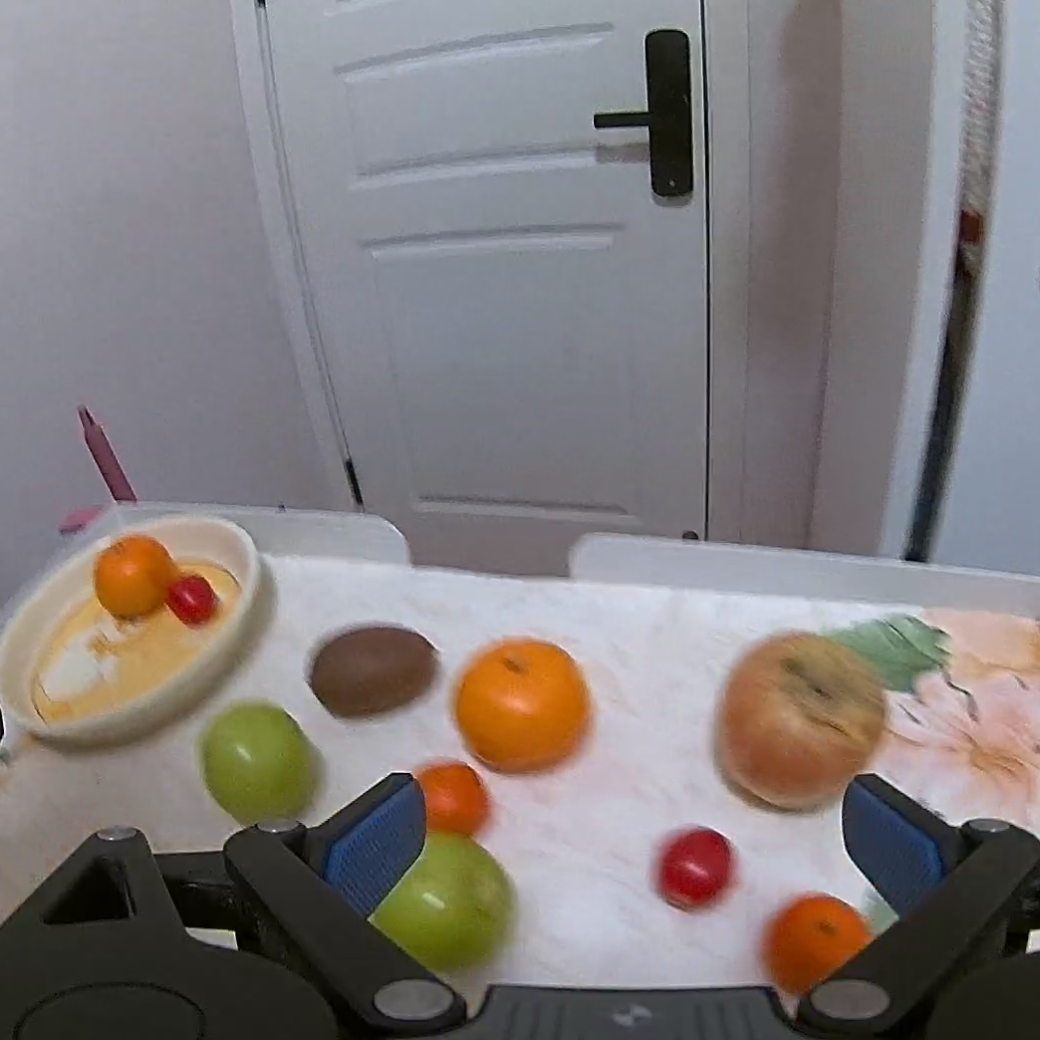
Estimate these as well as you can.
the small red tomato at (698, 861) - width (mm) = 29
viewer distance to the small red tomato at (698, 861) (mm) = 267
